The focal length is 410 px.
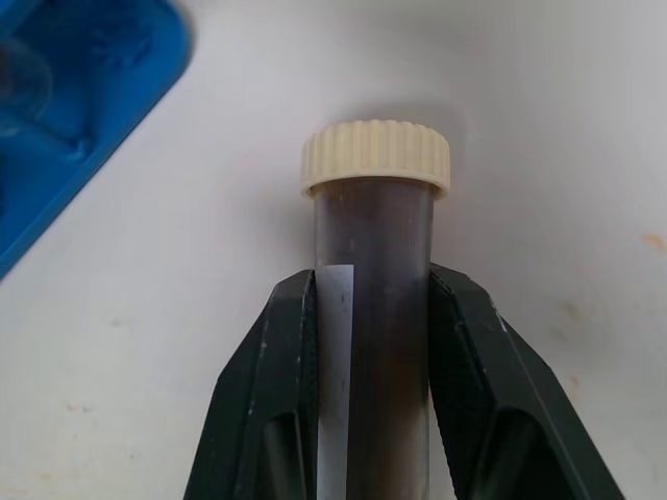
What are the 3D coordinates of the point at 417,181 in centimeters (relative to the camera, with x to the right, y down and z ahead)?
(1.7, -1.3, 8.2)

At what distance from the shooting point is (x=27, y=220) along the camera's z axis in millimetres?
112

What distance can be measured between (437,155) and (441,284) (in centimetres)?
2.6

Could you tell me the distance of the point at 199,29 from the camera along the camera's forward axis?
0.121 m

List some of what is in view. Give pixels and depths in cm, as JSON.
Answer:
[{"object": "cream cap", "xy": [375, 152], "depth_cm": 7.9}]

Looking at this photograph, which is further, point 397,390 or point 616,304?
point 616,304

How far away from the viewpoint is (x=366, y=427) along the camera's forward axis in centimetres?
7.8

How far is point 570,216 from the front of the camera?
104 mm

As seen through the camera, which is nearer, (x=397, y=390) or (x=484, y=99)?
(x=397, y=390)

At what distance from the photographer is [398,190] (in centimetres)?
8.1

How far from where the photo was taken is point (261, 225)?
0.110 meters

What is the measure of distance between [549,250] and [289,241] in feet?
0.217

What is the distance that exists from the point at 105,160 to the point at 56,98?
20mm

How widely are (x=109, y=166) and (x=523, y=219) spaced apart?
0.115 meters

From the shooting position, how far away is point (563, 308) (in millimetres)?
101

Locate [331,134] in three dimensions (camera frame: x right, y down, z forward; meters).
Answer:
(0.000, -0.023, 0.083)

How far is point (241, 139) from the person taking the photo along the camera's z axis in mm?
115
